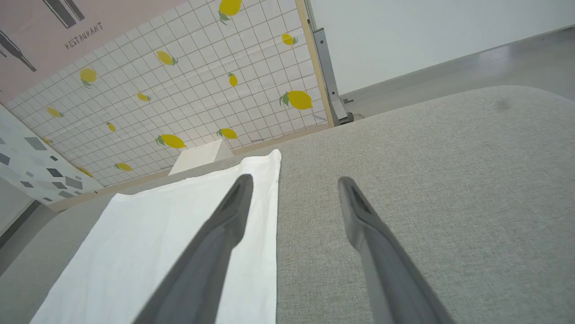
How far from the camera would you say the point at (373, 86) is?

99.2 centimetres

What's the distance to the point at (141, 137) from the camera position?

98.0 centimetres

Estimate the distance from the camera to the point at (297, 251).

22.5 centimetres

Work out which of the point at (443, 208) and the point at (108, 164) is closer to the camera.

the point at (443, 208)

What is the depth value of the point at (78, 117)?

90.8 centimetres

